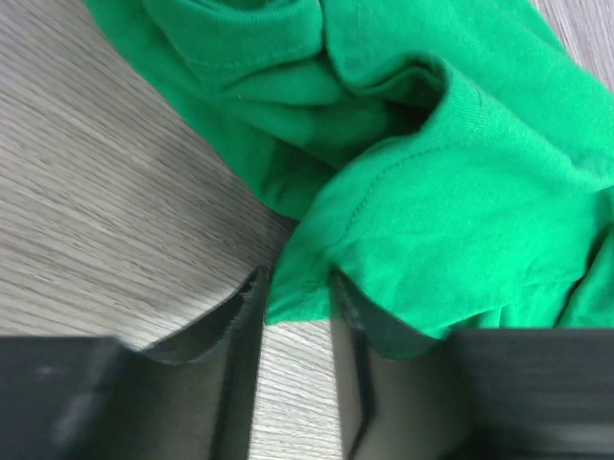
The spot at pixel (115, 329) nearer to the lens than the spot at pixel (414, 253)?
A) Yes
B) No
A)
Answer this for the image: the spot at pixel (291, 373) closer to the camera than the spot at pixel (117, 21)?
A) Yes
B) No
B)
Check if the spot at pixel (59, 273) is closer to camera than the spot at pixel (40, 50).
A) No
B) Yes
A)
